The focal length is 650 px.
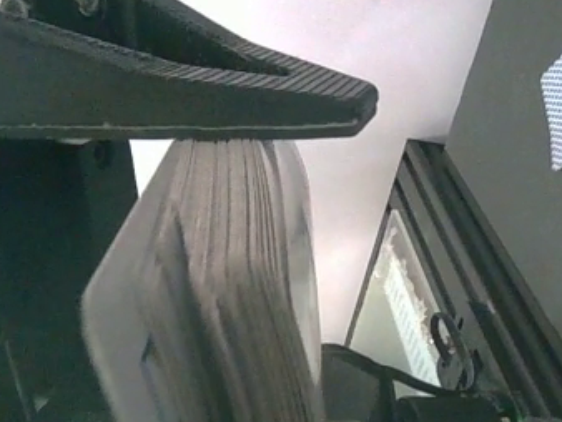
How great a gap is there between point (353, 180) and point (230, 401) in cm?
55.0

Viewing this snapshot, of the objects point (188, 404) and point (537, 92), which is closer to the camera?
point (188, 404)

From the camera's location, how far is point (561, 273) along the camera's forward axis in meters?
0.339

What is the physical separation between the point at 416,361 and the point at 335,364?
202 mm

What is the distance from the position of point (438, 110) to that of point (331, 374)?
1.091 feet

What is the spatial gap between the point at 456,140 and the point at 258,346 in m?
0.439

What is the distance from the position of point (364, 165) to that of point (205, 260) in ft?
1.768

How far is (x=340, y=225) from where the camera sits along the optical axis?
65.8 cm

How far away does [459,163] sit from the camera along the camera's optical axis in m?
0.484

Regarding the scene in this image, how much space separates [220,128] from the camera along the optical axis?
10.6cm

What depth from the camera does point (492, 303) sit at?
39.2 centimetres

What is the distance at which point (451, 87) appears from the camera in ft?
1.880

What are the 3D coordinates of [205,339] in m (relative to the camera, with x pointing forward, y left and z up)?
(0.081, 0.009, -0.016)

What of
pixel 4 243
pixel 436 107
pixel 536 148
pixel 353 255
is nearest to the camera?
pixel 4 243

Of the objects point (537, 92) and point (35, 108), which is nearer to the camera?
point (35, 108)

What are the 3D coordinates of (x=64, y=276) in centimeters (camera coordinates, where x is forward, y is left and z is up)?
(14.0, 4.5, -1.4)

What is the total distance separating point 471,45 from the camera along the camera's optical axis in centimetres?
55.1

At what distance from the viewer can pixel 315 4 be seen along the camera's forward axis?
0.527m

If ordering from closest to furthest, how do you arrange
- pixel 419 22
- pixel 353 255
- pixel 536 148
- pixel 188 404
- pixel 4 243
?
pixel 188 404 → pixel 4 243 → pixel 536 148 → pixel 419 22 → pixel 353 255

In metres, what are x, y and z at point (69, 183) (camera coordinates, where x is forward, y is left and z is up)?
(0.139, 0.043, 0.006)

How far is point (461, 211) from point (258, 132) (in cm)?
38.9

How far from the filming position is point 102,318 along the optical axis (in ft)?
0.229

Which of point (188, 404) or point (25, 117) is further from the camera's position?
point (25, 117)
